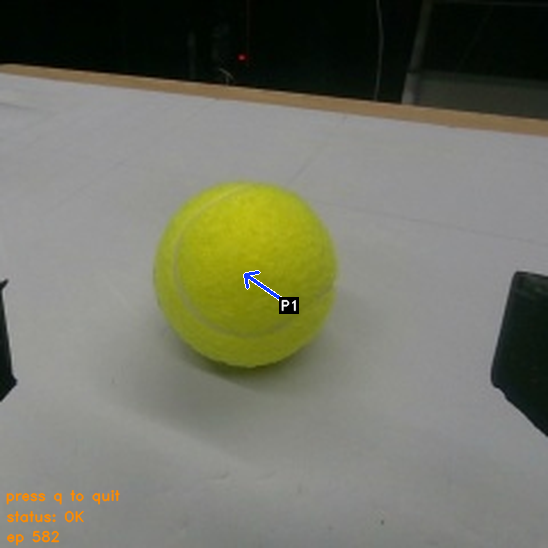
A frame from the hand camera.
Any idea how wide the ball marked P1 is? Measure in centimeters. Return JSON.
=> {"value_cm": 6.2}
